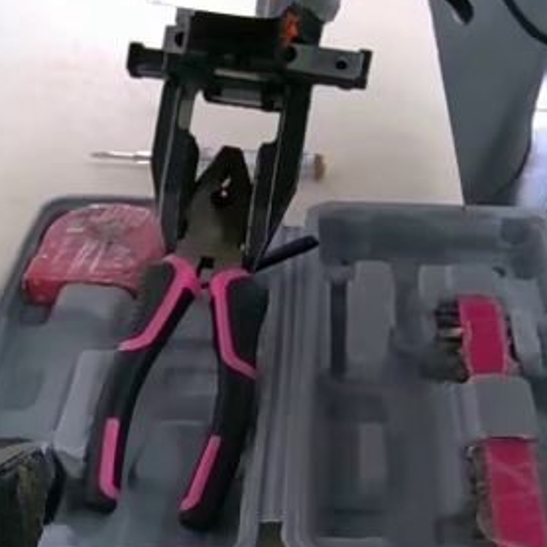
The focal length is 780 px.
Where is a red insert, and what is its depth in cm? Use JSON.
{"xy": [522, 532], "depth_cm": 23.0}
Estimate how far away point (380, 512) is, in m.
0.249
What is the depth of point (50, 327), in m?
0.314
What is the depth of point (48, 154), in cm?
42.5
